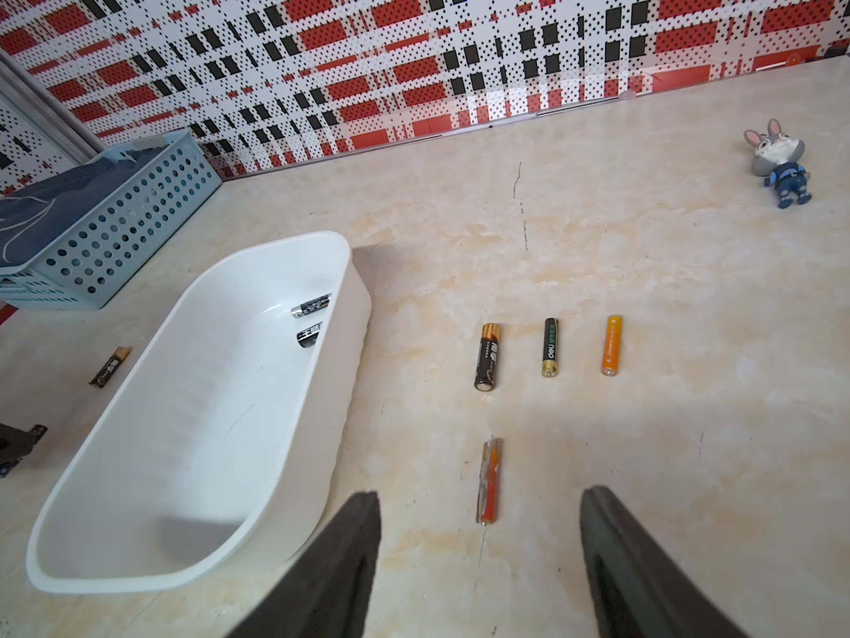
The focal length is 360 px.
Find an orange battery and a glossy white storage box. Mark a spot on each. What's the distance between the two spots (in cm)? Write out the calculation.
Orange battery: at (612, 346), depth ≈ 25.3 cm
Glossy white storage box: at (194, 486), depth ≈ 27.6 cm
Offset in the image plane ≈ 33.1 cm
Depth offset = 27.6 - 25.3 = 2.3 cm
Straight-line distance = √(offset in the image plane² + depth offset²) = √(33.1² + 2.3²) = 33.2 cm
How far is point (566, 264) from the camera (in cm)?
32.1
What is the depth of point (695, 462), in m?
0.206
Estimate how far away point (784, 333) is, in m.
0.236
